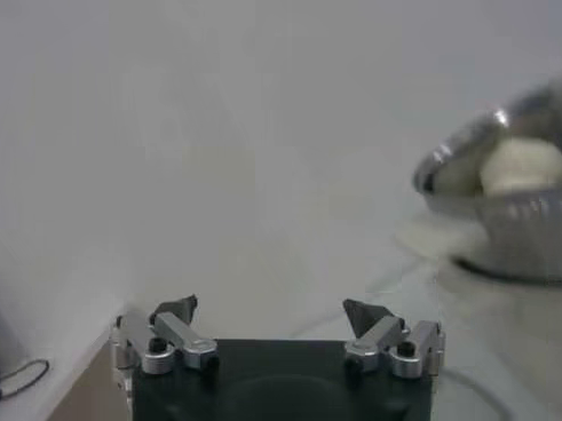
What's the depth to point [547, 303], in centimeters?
Around 27.8 centimeters
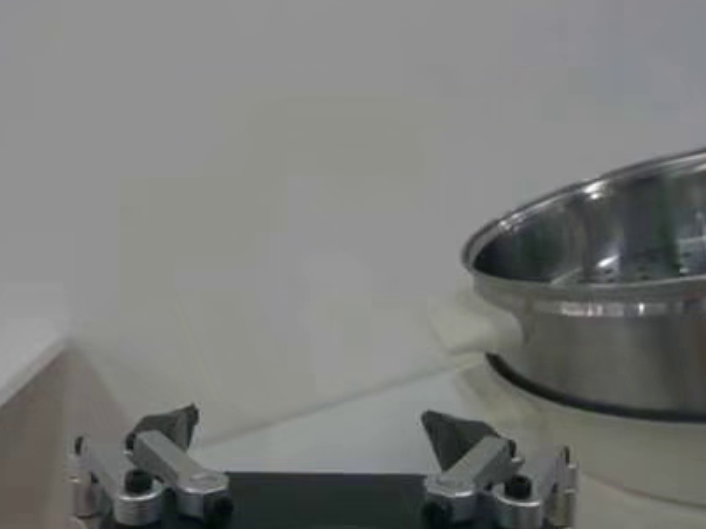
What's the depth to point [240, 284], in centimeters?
Around 71.6 centimeters
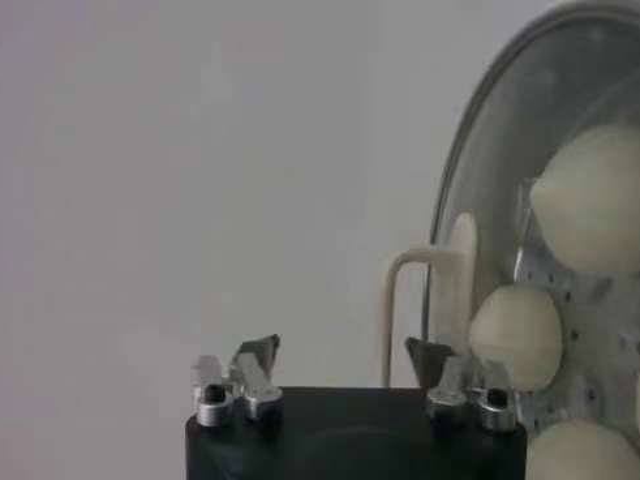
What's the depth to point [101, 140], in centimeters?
Around 57.4 centimeters
